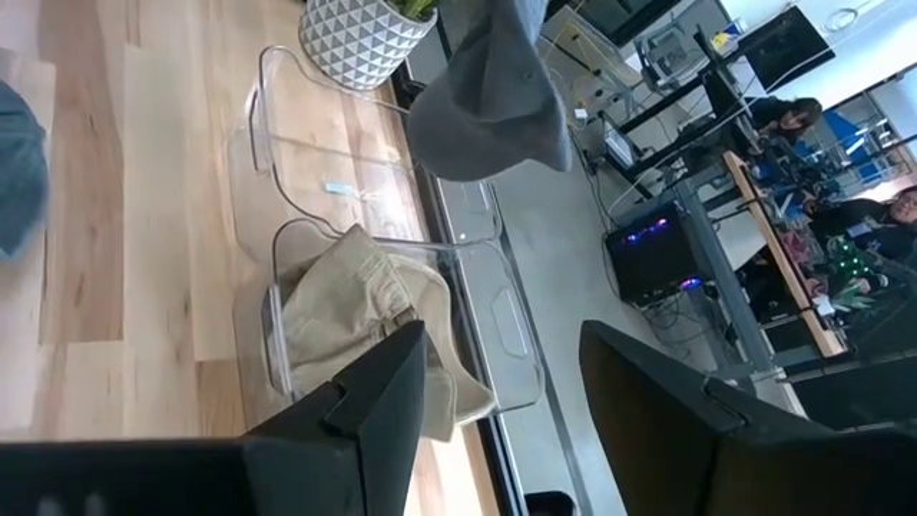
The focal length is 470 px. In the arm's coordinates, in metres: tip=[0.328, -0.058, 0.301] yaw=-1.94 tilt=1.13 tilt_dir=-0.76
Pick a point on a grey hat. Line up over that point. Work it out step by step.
Grey hat: pixel (23, 164)
Spot straight below the gripper: (185, 506)
Offset right in the image ~ -0.168 m
Offset up in the image ~ 0.181 m
Image right, in the arm's axes = (cos(yaw), sin(yaw)) = (cos(-1.94), sin(-1.94)) = (-0.361, -0.933)
Image up, in the arm's axes = (-sin(yaw), cos(yaw)) = (0.933, -0.361)
Move = offset right * image right + offset up * image up = -0.168 * (-0.361, -0.933) + 0.181 * (0.933, -0.361) = (0.230, 0.091) m
Target = tip + move = (0.328, -0.058) + (0.230, 0.091) = (0.558, 0.033) m
Distance to move = sqrt(0.230**2 + 0.091**2) = 0.247 m
Lined up already (within 0.02 m)? 0.247 >= 0.02, so no
